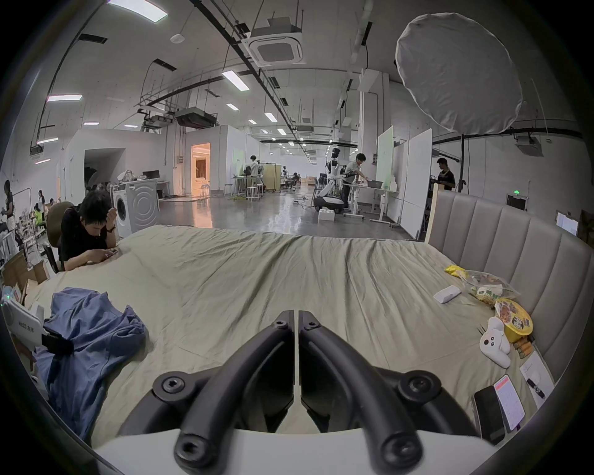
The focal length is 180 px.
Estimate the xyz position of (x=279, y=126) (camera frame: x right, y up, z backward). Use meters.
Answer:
(-0.771, 4.763, -6.543)

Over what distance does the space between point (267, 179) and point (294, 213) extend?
130.37 inches

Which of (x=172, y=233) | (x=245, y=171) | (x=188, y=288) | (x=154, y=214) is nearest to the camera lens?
(x=188, y=288)

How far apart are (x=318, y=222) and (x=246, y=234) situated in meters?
2.550

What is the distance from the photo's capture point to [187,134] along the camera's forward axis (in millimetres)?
5803

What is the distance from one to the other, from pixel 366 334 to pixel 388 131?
13.761 feet

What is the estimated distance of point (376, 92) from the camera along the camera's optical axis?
4.198m

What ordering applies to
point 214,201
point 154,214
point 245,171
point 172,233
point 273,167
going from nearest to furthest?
point 172,233 < point 154,214 < point 214,201 < point 245,171 < point 273,167

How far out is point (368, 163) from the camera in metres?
5.016

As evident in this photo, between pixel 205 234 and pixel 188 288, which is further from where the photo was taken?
pixel 205 234

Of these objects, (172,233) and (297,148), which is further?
(297,148)

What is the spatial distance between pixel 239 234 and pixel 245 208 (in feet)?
11.997

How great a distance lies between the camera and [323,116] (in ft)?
20.623

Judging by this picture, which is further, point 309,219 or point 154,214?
point 309,219

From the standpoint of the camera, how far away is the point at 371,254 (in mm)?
760

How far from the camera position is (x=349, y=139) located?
6137 mm

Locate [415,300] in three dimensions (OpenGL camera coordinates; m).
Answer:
(0.362, -0.192, -0.438)

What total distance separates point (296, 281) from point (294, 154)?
22.984ft

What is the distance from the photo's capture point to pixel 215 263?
0.612 meters

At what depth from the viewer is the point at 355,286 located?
0.520 metres

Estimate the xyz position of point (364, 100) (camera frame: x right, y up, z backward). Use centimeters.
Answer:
(225.6, 457.6, -440.6)

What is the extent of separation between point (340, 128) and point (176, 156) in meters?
6.841

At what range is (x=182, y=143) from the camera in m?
5.746
